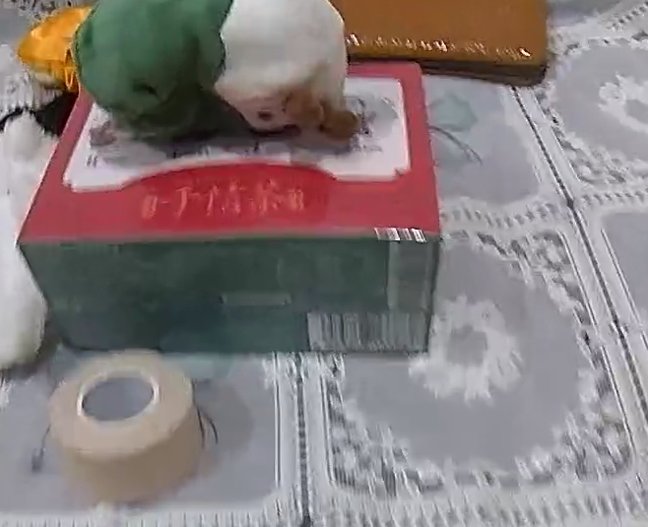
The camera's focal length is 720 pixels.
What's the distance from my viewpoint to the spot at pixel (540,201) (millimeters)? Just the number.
316
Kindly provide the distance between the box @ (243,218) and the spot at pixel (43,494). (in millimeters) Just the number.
117
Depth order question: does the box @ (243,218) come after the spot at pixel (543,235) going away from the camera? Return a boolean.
False
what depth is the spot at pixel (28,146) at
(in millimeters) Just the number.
293
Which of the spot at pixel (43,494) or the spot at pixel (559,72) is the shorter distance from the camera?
spot at pixel (43,494)
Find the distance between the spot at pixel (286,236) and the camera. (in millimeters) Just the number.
232
